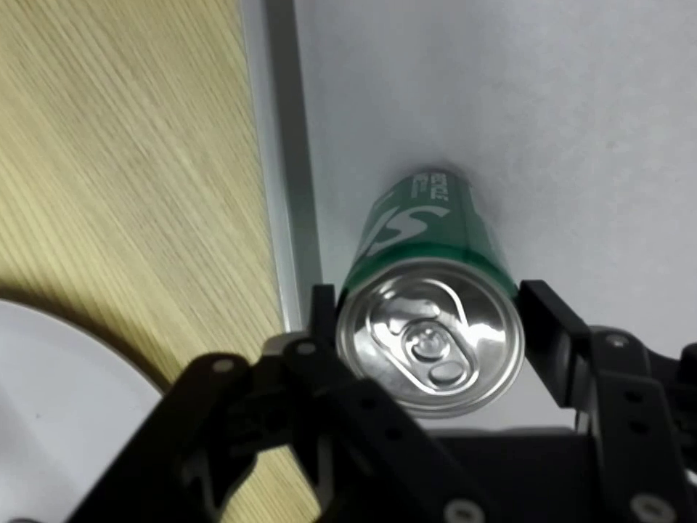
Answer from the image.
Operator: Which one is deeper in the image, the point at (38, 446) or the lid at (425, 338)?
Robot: point at (38, 446)
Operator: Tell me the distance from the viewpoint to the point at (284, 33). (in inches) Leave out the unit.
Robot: 8.9
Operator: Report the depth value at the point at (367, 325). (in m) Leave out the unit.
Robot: 0.156
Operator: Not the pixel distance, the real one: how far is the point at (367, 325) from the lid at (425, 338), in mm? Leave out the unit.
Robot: 17
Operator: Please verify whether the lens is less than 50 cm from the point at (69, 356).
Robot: yep
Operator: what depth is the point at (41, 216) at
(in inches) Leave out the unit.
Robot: 11.2
